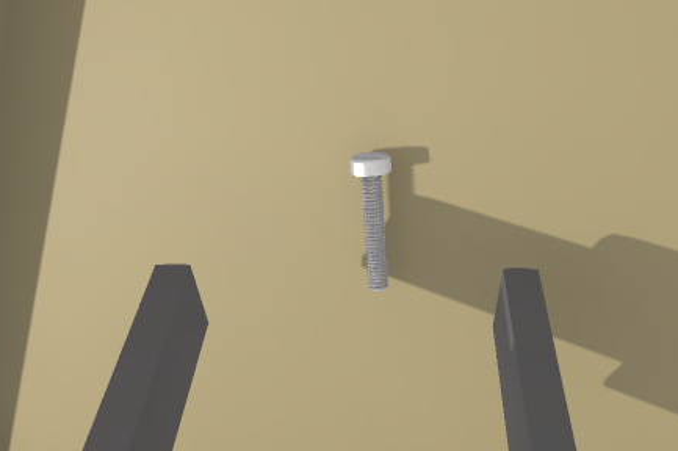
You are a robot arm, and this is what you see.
(1) fingertips—the tray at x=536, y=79 distance? Use a full sentence.
Solution: The separation between the fingertips and the tray measures 6.0cm.
(2) If the hand keeps moving straight where it points, how far until the fingertips are level with the bolt? Use a full sentence.
Solution: Projected onto the approach axis, the distance from the fingertips to the bolt comes to 1.8cm.
(3) fingertips—the spot at x=41, y=28 distance? Use a full sentence.
Solution: The Euclidean distance from the gripper fingertips to the spot at x=41, y=28 is 11.1cm.
(4) Is the gripper more to the left than the spot at x=36, y=265 is?
Solution: no
(5) Along the approach direction, how far must the gripper still advance to reach the spot at x=36, y=265? Use a full sentence.
Solution: The gripper's remaining advance to be level with the spot at x=36, y=265 is 3.7cm.
